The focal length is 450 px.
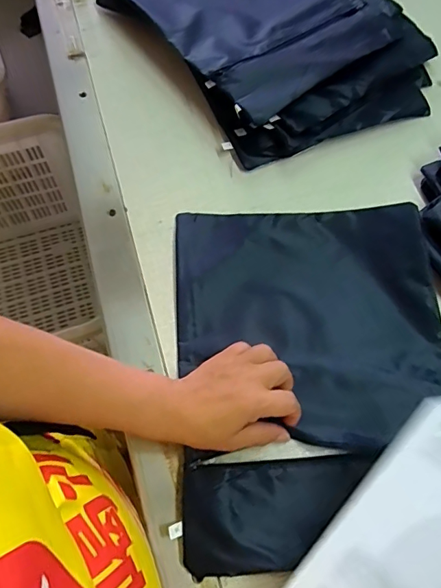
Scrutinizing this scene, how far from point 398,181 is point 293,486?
1.206ft

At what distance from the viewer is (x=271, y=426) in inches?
16.62

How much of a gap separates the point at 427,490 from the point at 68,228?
1.24 m

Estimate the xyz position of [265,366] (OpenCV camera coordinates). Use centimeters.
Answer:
(4.1, 6.5, 42.3)

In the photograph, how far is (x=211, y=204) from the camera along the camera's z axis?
522 mm

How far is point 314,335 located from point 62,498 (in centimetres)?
27.3

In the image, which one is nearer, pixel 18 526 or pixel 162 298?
pixel 18 526

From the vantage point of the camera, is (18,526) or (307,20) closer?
(18,526)

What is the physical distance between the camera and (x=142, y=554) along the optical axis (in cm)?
35.6

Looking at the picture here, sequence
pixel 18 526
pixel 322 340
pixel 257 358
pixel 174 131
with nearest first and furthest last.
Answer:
1. pixel 18 526
2. pixel 257 358
3. pixel 322 340
4. pixel 174 131

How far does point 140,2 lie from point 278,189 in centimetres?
33.3

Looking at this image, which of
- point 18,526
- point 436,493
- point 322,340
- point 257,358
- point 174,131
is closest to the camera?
point 18,526

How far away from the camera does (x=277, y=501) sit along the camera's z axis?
41.0cm

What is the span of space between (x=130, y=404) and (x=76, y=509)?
80 millimetres

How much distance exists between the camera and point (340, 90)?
21.20 inches

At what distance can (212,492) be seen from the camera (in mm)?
412

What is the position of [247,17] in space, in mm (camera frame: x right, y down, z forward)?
(37, -373, 576)

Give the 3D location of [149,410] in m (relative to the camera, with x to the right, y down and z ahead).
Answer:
(-0.058, 0.094, 0.380)

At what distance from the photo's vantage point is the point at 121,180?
53.2 centimetres

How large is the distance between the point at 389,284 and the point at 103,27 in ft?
1.73

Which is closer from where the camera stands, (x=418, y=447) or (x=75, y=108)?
(x=418, y=447)

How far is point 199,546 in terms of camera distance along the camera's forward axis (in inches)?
15.90

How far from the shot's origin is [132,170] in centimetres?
53.8
